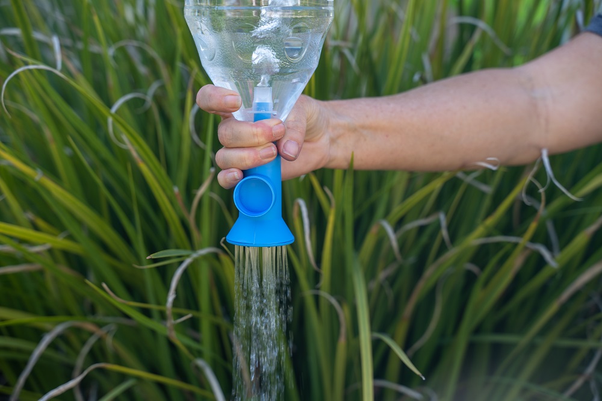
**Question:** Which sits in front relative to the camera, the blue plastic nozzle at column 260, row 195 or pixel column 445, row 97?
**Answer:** blue plastic nozzle at column 260, row 195

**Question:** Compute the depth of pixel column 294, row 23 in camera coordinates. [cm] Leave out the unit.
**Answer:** 64.0

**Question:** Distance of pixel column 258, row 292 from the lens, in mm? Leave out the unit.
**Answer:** 688

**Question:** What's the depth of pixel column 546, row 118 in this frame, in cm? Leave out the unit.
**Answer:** 83.8

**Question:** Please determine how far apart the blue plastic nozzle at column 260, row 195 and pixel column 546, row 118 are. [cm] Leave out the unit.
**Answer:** 35.0

